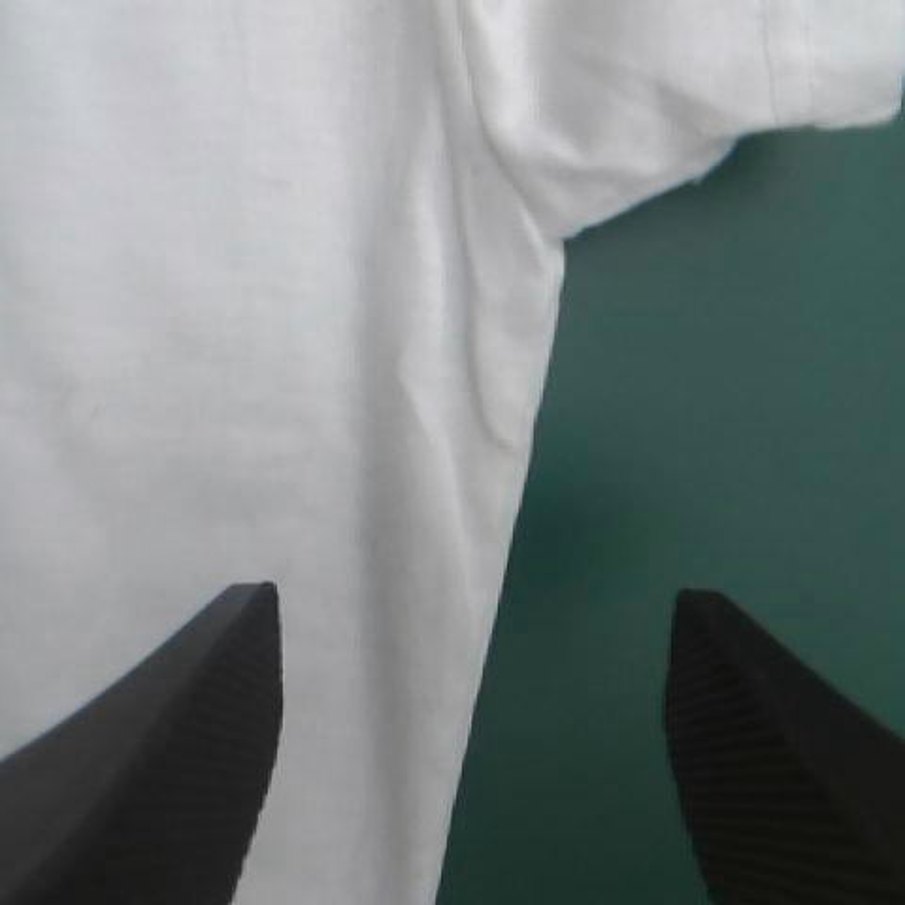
Question: Is 26 cm more than the distance from the fingertips to the T-shirt at <148, 283>?
Answer: Yes.

